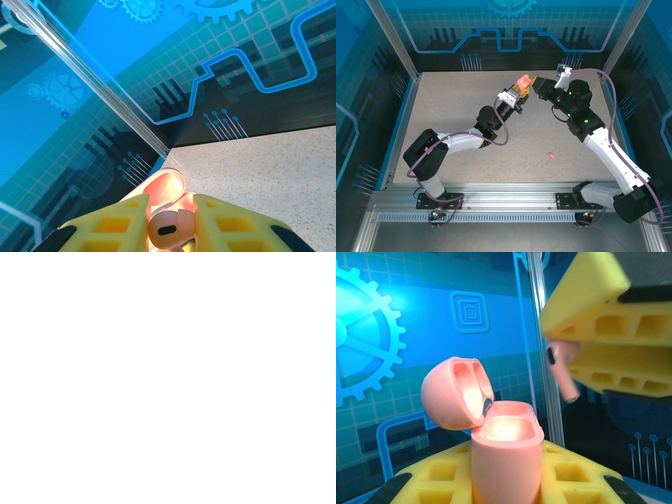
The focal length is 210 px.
The depth of the spot at 269,38 minus the depth of the salmon-pink earbud near 170,229 comes out to 0.36m.
Of the spot at 14,230 and the spot at 248,56, the one nearer the lens is the spot at 248,56.
The range offset of the spot at 47,140 beyond the spot at 326,38 is 0.31m.
The distance from the camera to the spot at 181,85 is 0.65m.
The spot at 263,188 appears at a camera distance of 0.51m.
Straight-line distance, the spot at 263,188 to the salmon-pink earbud near 170,229: 0.50m.
Straight-line distance, the spot at 269,38 to the spot at 14,230: 0.86m.
